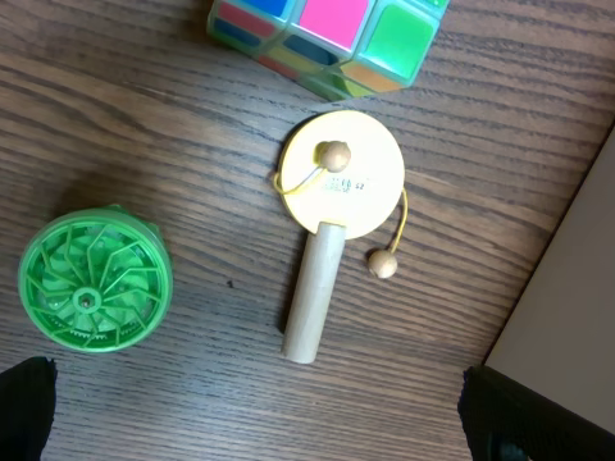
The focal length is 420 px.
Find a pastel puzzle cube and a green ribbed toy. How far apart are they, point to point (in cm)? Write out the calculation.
Pastel puzzle cube: pixel (345, 45), depth ≈ 10.4 cm
Green ribbed toy: pixel (95, 277), depth ≈ 14.0 cm
Difference in the image plane ≈ 9.9 cm
Depth difference = 14.0 - 10.4 = 3.6 cm
Total distance = √(difference in the image plane² + depth difference²) = √(9.9² + 3.6²) = 10.5 cm
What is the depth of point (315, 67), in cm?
12.4
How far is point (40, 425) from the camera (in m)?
0.09
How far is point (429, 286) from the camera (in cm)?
19.0
